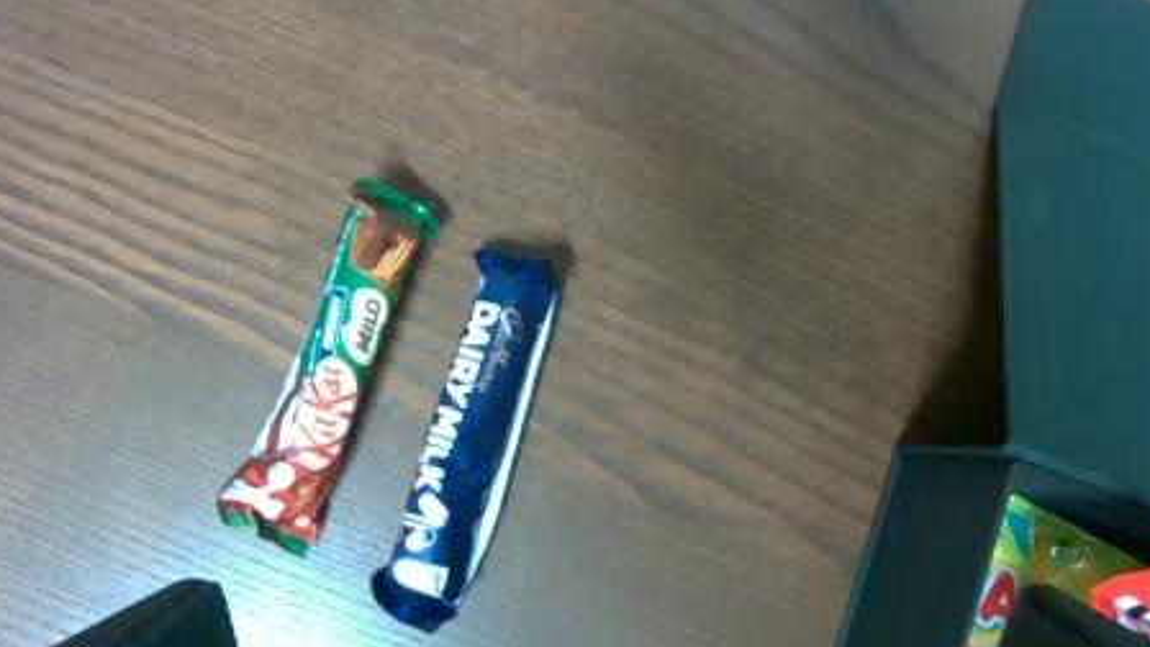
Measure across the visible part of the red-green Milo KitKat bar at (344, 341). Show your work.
True size ≈ 13.6 cm
Edges: (260, 533), (408, 197)
Size in the image = √((408 − 260)² + (533 − 197)²) = 367 px
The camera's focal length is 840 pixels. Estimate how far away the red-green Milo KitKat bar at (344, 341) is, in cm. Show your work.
Depth = focal length × true size ÷ size in the image = 840 × 13.6 ÷ 367 = 31.1 cm
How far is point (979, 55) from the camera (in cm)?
37.7
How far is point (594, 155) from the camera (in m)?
0.35
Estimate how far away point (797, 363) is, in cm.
35.1
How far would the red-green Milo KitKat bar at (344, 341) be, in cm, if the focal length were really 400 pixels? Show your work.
Depth = focal length × true size ÷ size in the image = 400 × 13.6 ÷ 367 = 14.8 cm
